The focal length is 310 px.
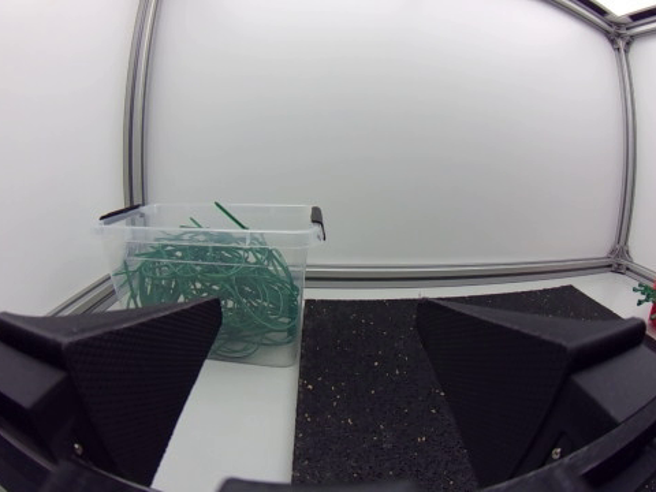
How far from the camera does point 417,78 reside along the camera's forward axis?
1.827 feet

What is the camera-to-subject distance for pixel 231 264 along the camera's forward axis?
1.010 feet

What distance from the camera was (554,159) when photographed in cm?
60.8

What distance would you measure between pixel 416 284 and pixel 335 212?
224 millimetres

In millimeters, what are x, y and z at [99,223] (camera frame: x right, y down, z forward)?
(-293, -23, 319)

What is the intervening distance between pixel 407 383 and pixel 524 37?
2.621ft

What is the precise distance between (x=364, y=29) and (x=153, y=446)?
693 millimetres

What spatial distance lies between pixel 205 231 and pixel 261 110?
1.235 feet

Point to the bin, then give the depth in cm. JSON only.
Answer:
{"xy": [215, 279], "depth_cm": 31.6}

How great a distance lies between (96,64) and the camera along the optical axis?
14.59 inches

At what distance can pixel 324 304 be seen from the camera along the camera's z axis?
510 mm

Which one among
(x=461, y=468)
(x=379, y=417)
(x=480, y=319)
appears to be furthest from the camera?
(x=379, y=417)

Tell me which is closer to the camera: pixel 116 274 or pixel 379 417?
pixel 379 417

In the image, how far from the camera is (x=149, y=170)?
585 millimetres

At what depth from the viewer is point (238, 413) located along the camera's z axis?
275mm

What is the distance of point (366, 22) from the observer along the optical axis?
1.704 ft

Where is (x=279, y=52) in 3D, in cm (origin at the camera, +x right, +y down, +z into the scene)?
(-9.6, -38.9, 53.3)

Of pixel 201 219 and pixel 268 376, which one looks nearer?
pixel 268 376
